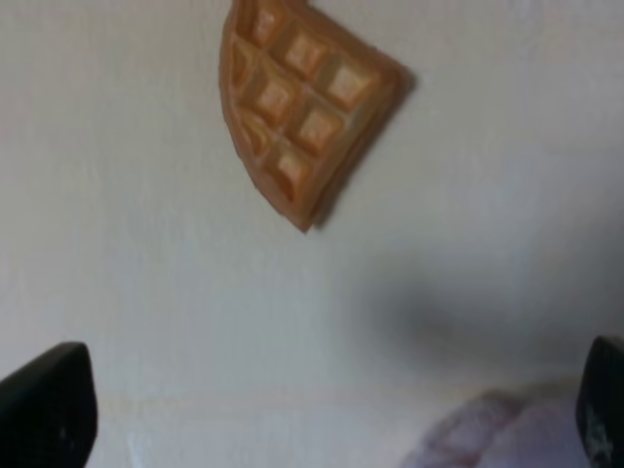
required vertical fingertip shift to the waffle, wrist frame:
up by 0.03 m
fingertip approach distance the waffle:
0.16 m
